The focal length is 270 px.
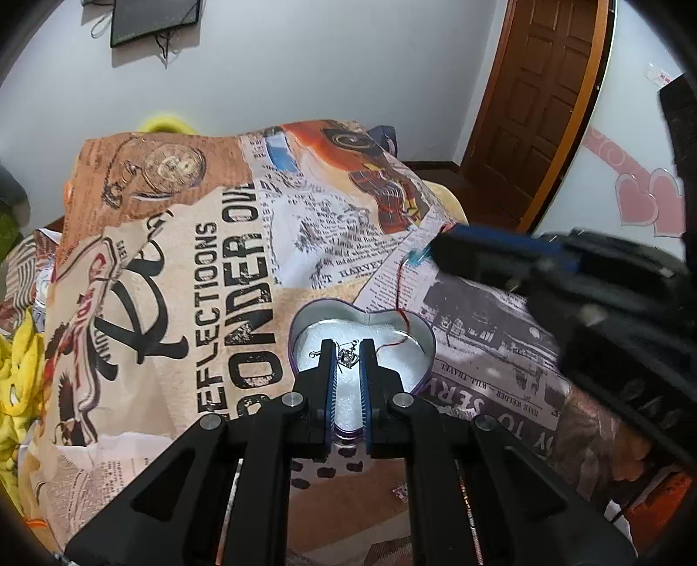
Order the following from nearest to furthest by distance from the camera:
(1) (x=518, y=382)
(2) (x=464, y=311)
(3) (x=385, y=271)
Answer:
(1) (x=518, y=382), (2) (x=464, y=311), (3) (x=385, y=271)

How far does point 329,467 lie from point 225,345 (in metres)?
0.11

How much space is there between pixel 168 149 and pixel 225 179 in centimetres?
15.4

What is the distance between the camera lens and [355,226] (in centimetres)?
30.3

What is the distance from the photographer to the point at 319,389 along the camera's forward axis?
0.283 feet

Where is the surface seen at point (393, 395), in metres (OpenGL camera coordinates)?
(0.014, -0.038, -0.081)

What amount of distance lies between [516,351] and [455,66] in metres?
1.96

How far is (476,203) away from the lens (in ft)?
5.66

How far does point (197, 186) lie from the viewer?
0.38m

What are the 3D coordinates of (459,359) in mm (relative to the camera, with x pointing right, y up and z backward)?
(89, -64, -198)

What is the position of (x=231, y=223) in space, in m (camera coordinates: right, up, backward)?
(-0.124, 0.060, -0.259)

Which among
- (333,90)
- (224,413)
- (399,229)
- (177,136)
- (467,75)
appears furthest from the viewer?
(467,75)

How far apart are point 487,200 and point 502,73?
101.8 centimetres

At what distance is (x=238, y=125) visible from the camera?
1.06m

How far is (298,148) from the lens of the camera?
0.55 m

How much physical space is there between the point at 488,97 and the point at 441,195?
1.73 metres

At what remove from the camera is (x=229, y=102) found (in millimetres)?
950

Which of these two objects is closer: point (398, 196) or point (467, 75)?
point (398, 196)

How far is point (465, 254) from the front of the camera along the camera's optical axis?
8.9 cm

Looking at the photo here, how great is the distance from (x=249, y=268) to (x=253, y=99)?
1199 millimetres

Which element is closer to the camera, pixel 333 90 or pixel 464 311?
pixel 464 311

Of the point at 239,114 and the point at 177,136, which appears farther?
the point at 239,114

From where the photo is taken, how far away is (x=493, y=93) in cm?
139.1
